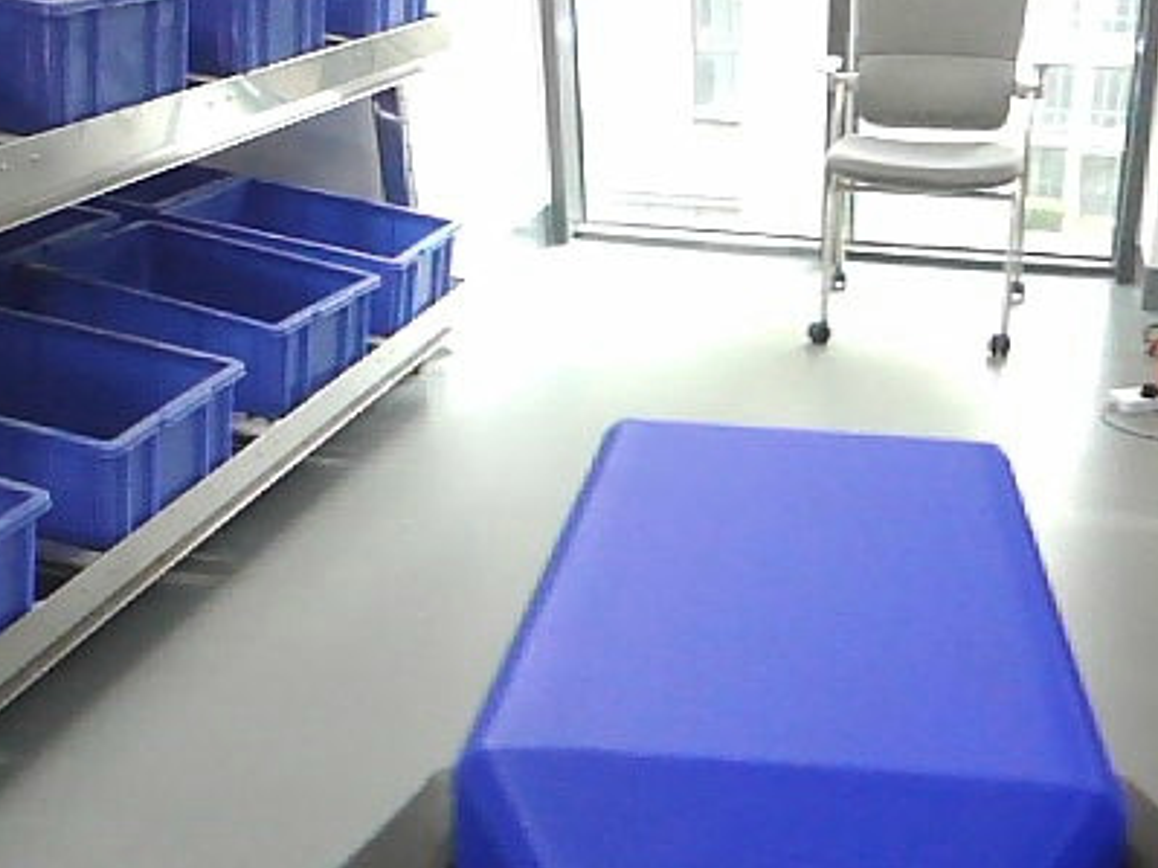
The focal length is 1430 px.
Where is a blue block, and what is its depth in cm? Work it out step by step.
Location: (790, 741)
Edges: (454, 841), (1127, 841)
Apparent span = 1127 - 454 = 673 px
True span ≈ 4.6 cm
Depth = focal length * true span / apparent span = 1430 * 4.6 / 673 = 9.8 cm
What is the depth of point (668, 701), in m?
0.11
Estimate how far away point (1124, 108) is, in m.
3.95
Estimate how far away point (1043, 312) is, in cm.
372.7
